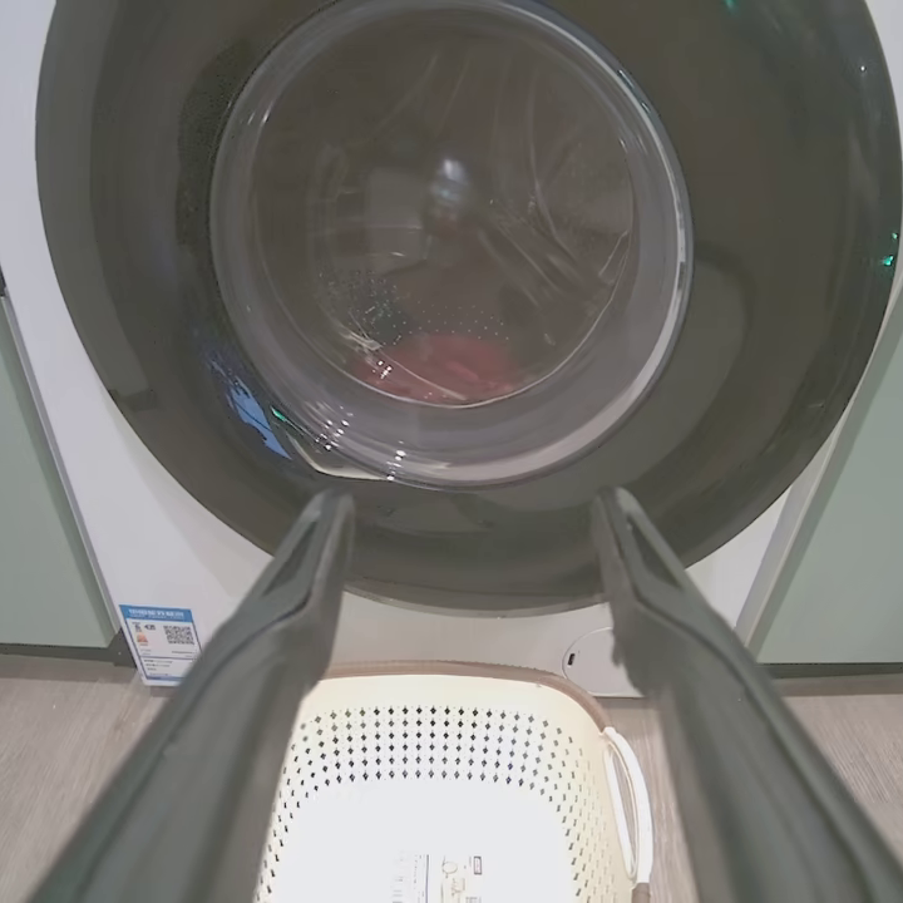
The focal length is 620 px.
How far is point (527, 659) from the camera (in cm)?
62.7
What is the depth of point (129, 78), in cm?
33.3
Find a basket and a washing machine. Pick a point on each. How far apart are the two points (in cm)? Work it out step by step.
Basket: at (450, 800), depth ≈ 57.8 cm
Washing machine: at (450, 252), depth ≈ 43.7 cm
Offset in the image plane ≈ 47.5 cm
Depth offset = 57.8 - 43.7 = 14.1 cm
Total distance = √(offset in the image plane² + depth offset²) = √(47.5² + 14.1²) = 49.5 cm
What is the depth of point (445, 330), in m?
0.47
